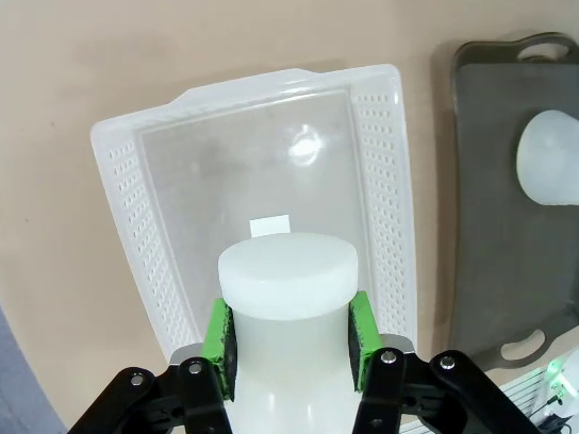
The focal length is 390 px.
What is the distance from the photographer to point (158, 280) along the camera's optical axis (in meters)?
0.29

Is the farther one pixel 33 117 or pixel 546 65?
pixel 546 65

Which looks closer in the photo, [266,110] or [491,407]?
[491,407]

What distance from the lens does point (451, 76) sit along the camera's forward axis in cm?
31.4

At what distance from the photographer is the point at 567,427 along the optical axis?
2.991ft

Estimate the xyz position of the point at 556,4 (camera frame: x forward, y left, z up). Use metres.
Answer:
(0.321, -0.312, 0.243)

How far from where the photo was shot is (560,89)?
13.78 inches

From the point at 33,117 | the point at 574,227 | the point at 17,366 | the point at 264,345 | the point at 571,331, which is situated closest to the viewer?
the point at 264,345

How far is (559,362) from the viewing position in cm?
78.8

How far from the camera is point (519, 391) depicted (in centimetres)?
79.8

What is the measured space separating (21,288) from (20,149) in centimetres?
14.3

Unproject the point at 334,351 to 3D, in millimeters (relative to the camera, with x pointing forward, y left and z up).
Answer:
(139, -17, -51)

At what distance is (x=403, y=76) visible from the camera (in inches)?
12.65

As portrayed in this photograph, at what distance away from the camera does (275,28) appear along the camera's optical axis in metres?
0.29

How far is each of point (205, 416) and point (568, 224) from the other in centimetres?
50.3

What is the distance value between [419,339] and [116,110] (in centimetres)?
39.6

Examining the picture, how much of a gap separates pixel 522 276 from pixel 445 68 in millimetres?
272

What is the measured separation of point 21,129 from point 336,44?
28.7 centimetres

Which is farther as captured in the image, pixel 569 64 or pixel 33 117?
pixel 569 64

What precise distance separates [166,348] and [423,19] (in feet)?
1.19

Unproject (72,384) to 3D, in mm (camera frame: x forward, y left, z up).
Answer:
(364, 245, -193)

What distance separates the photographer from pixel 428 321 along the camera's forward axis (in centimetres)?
41.0

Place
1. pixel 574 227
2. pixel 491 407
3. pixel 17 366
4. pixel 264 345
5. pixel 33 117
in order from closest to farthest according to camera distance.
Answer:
pixel 491 407 < pixel 264 345 < pixel 33 117 < pixel 574 227 < pixel 17 366
